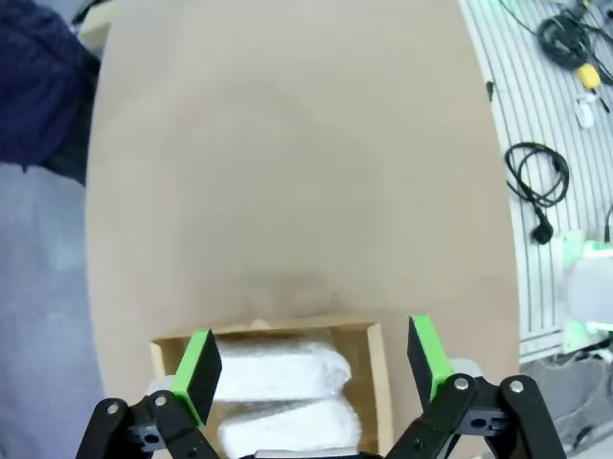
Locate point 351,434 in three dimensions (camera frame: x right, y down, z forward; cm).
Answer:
(4.5, 21.1, 32.5)

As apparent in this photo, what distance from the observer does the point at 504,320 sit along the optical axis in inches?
16.13

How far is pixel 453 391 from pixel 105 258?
47.1 cm

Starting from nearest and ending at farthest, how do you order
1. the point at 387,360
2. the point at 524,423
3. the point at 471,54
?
1. the point at 524,423
2. the point at 387,360
3. the point at 471,54

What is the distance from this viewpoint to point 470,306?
1.355ft

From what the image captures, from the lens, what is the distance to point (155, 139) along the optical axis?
0.439 metres

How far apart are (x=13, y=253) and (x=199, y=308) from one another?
5.784 feet

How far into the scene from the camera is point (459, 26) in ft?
1.464

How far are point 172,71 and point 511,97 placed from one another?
61.9 centimetres

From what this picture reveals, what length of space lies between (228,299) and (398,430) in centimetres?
28.4

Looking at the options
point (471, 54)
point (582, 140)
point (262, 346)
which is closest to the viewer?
point (262, 346)

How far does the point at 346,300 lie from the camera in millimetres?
418

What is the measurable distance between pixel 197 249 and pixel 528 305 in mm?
564

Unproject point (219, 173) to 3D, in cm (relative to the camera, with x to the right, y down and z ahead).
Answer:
(-11.5, -8.0, 43.3)

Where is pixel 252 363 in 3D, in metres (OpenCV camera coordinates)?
(-0.059, 0.134, 0.341)

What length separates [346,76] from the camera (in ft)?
1.445

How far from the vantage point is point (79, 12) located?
1.396 m

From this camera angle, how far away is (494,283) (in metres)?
0.414

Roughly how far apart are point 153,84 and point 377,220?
0.376 meters

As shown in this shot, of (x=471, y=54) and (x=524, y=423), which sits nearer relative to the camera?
(x=524, y=423)

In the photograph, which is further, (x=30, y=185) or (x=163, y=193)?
(x=30, y=185)

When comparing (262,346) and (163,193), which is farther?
(163,193)

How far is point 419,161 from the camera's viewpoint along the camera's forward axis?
16.90 inches
